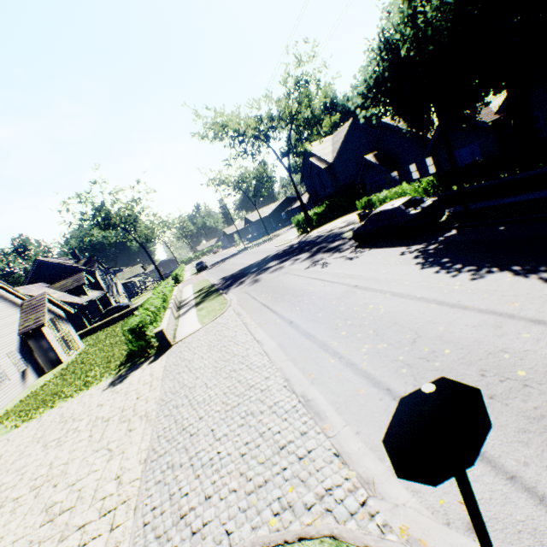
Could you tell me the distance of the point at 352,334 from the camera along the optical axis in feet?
22.0

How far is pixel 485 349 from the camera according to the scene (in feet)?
14.8

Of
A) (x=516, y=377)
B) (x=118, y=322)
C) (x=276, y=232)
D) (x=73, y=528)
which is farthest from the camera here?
(x=276, y=232)

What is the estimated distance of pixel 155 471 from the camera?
514 centimetres

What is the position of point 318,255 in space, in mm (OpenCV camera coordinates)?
(2917, -1195, 17781)

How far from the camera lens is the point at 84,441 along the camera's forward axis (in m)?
7.46

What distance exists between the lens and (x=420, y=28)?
8750 millimetres

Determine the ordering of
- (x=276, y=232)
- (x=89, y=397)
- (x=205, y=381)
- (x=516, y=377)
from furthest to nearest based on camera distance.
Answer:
(x=276, y=232) > (x=89, y=397) > (x=205, y=381) > (x=516, y=377)

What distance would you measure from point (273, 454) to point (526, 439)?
3.25m

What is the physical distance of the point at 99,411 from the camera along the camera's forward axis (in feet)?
29.3

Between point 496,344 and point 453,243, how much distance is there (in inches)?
244

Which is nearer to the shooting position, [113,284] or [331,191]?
[331,191]

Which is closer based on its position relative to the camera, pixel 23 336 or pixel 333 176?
pixel 23 336

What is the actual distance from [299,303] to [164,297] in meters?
15.8

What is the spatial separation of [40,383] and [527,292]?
77.7 feet

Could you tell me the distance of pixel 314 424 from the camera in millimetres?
4547

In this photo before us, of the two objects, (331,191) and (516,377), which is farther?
(331,191)

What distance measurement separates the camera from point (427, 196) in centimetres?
1595

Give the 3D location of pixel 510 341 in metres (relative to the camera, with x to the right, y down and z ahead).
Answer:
(3.84, 1.10, 4.43)

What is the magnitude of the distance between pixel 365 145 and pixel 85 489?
4463cm

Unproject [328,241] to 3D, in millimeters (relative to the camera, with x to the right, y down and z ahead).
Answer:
(4217, -2452, 20922)

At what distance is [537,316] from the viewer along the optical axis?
15.4 ft

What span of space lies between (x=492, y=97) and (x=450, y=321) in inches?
938
